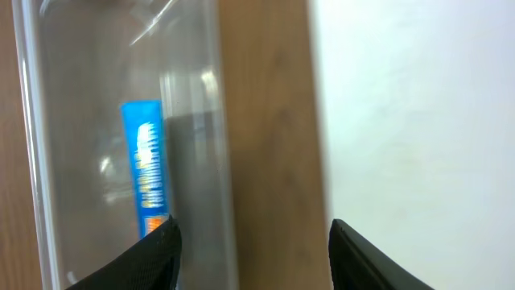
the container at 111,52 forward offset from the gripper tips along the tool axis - 21 cm
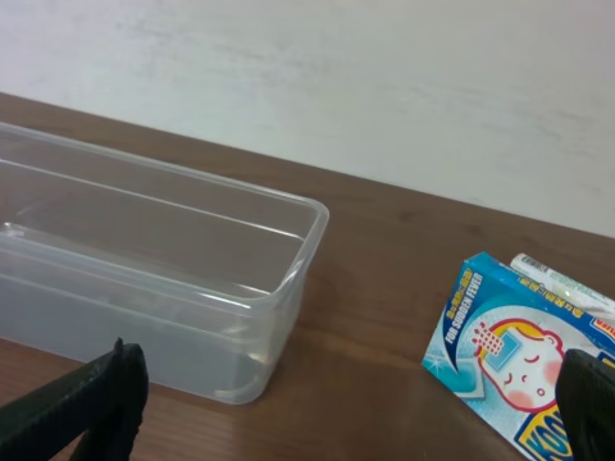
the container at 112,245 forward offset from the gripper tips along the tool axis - 26 cm
